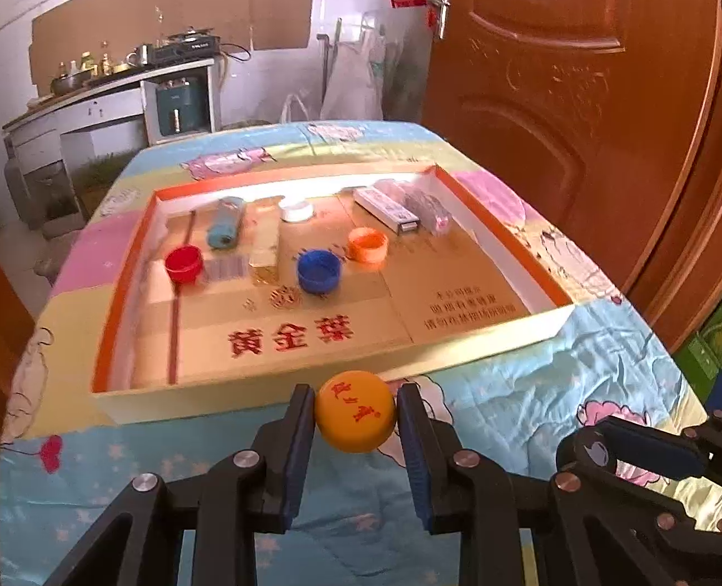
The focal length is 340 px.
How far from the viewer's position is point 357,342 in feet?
0.676

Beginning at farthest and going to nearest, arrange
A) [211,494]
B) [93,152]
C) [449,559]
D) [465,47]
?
1. [93,152]
2. [465,47]
3. [449,559]
4. [211,494]

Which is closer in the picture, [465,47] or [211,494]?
[211,494]

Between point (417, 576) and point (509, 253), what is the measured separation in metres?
0.242

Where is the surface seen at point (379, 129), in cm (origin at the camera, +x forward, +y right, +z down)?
(56.4, 3.3, -29.5)

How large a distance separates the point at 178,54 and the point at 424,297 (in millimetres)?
1551

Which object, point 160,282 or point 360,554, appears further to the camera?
point 160,282

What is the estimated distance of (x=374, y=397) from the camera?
0.117 m

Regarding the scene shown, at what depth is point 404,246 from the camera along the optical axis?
27.9cm

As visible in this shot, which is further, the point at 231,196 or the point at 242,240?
the point at 231,196

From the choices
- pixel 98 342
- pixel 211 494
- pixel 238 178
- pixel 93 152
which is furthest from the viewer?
pixel 93 152

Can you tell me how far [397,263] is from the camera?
0.261 metres

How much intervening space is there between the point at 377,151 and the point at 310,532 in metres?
0.462

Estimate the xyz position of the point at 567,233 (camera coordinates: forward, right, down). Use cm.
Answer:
(59.5, 42.0, -12.4)

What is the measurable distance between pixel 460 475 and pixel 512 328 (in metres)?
0.136

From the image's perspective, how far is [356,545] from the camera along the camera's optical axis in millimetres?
122

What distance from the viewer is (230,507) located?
58 mm

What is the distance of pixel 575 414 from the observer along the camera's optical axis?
0.176 meters

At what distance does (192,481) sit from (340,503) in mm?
90

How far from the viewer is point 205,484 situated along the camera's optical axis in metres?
0.065

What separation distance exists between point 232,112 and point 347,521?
2.072 meters

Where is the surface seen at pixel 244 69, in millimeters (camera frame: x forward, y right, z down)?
(1543, -649, -1269)

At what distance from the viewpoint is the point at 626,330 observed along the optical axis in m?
0.237
